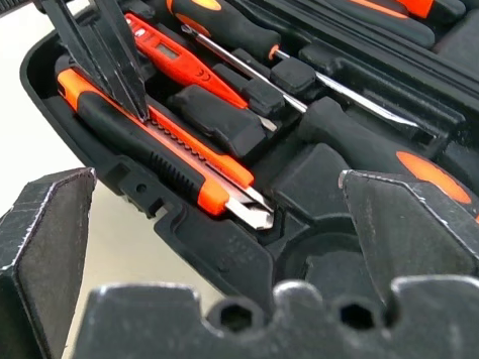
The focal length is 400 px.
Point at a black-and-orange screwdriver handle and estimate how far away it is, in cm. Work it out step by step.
Pixel: (202, 10)
Opposite edges: (213, 38), (231, 5)
Span in the image = √((231 - 213)² + (38 - 5)²) = 38 px
Real span ≈ 2.3 cm
Depth = focal length · real span / span in the image = 400 · 2.3 / 38 = 24.2 cm
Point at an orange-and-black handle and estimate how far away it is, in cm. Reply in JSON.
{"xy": [369, 151], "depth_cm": 17.5}
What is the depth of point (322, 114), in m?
0.19
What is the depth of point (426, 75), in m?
0.19
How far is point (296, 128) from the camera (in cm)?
20.9
